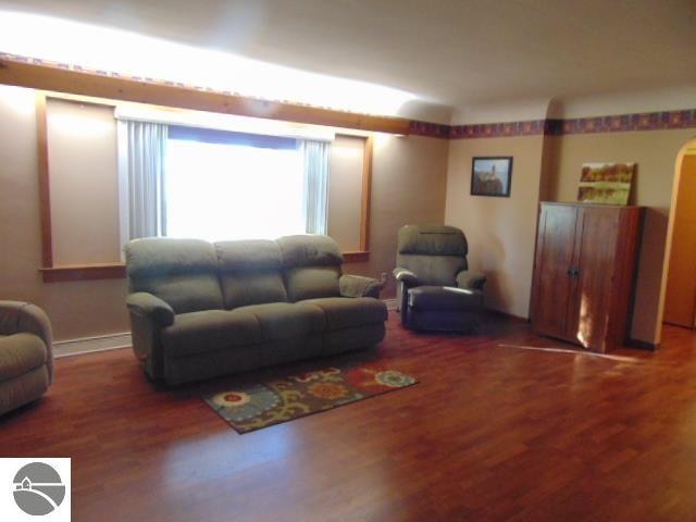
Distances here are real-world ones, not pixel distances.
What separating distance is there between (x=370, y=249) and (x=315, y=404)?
2.81 m

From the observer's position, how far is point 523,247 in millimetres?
5586

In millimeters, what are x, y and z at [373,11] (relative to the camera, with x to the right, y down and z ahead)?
(147, -1431, 2846)

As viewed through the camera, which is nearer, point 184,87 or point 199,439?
point 199,439

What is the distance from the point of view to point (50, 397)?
3.24 meters

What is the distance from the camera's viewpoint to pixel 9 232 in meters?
3.71

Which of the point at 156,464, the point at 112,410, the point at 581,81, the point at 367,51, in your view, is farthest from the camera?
the point at 581,81

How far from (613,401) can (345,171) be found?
3.42m

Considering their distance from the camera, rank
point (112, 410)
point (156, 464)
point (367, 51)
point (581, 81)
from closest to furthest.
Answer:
1. point (156, 464)
2. point (112, 410)
3. point (367, 51)
4. point (581, 81)

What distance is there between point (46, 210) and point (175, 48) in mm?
1600

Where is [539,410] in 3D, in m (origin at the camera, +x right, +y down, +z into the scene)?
(1.30, 1.01, 3.36)

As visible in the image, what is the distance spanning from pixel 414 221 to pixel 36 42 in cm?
418

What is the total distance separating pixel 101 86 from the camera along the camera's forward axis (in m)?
3.77

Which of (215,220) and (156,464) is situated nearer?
(156,464)

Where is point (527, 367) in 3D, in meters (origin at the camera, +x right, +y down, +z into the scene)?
(1.53, 0.90, 4.21)

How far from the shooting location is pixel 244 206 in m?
4.89

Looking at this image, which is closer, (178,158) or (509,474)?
(509,474)

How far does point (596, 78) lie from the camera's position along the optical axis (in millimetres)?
4301

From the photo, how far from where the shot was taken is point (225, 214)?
4.77m

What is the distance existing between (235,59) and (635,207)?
3.82 m

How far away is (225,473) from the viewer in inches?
98.2

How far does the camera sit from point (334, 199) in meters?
5.50

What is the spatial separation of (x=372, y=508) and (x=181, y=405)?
1550 millimetres
